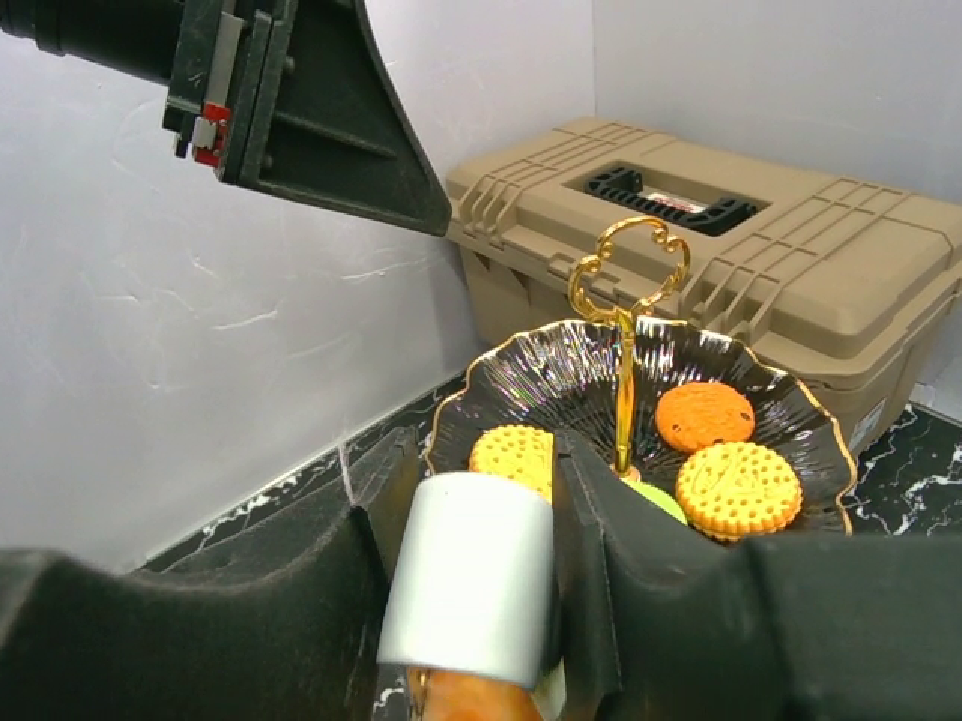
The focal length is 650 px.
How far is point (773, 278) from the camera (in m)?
0.430
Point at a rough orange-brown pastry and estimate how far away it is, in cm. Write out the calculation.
Location: (704, 416)
Edge pixels: (658, 426), (748, 404)
Span in the image = √((748 − 658)² + (426 − 404)²) = 93 px
Actual span ≈ 4.2 cm
Distance = focal length × actual span ÷ span in the image = 650 × 4.2 ÷ 93 = 29.4 cm
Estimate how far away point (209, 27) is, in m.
0.197
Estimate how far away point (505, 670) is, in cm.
10.4
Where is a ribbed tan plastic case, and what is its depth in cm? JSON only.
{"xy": [831, 281], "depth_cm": 42.5}
